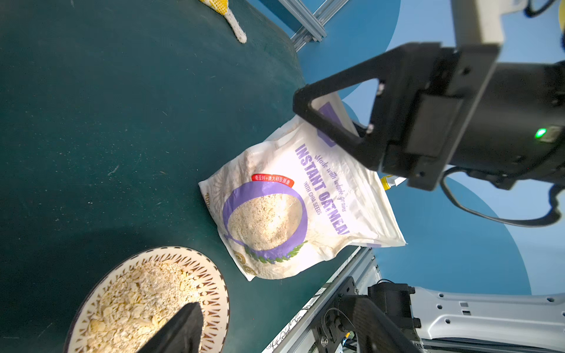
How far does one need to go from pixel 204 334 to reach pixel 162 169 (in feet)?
0.57

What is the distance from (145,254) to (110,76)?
19.8cm

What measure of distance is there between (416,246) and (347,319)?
36.9 centimetres

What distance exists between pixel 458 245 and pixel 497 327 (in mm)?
319

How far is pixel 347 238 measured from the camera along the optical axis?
18.4cm

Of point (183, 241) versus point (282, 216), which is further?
point (183, 241)

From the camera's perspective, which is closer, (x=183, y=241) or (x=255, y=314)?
(x=183, y=241)

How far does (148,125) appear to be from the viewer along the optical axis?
23.7cm

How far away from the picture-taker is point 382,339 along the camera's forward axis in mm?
67

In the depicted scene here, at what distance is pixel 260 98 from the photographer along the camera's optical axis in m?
0.42

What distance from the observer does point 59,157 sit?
174mm

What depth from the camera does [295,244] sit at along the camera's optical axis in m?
0.19

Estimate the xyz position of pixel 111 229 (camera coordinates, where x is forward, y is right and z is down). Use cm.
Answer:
(18.7, -15.9, 3.6)

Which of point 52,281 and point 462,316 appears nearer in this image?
point 52,281

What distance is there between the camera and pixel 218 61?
1.174ft

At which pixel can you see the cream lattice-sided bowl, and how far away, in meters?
(211, 275), 0.193 meters

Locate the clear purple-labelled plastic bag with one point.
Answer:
(293, 210)

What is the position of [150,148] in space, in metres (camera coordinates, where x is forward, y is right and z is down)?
(0.232, -0.151, -0.045)

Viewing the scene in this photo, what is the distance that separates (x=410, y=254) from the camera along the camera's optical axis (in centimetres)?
61.8
